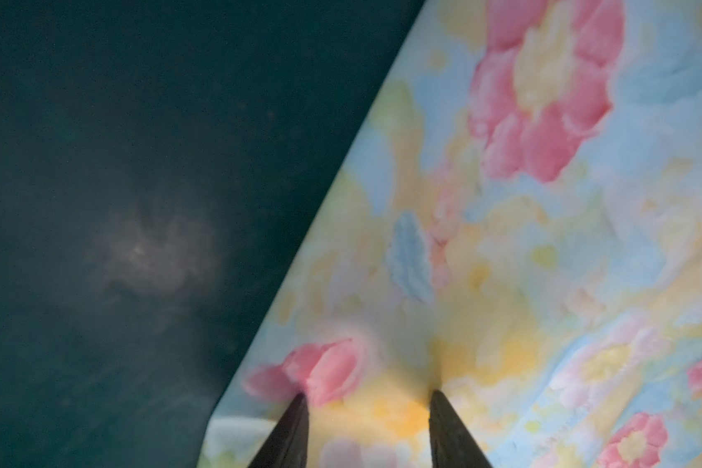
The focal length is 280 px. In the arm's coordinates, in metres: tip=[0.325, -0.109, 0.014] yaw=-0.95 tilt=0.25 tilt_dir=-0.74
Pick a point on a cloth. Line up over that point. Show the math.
Cloth: pixel (536, 228)
Spot straight below the gripper: (366, 401)
Gap right in the picture ≈ 0.051 m
Gap up in the picture ≈ 0.054 m
Picture right, in the arm's axes = (cos(yaw), sin(yaw)) = (cos(-0.95), sin(-0.95)) = (0.582, -0.813)
Picture up, in the arm's axes = (-sin(yaw), cos(yaw)) = (0.813, 0.582)
Move = gap right × picture right + gap up × picture up = 0.051 × (0.582, -0.813) + 0.054 × (0.813, 0.582) = (0.074, -0.010) m
New position = tip + move = (0.325, -0.109) + (0.074, -0.010) = (0.399, -0.119) m
Distance to move = √(0.074² + (-0.010)²) = 0.075 m
Lined up already (within 0.02 m)? 0.075 ≥ 0.02, so no
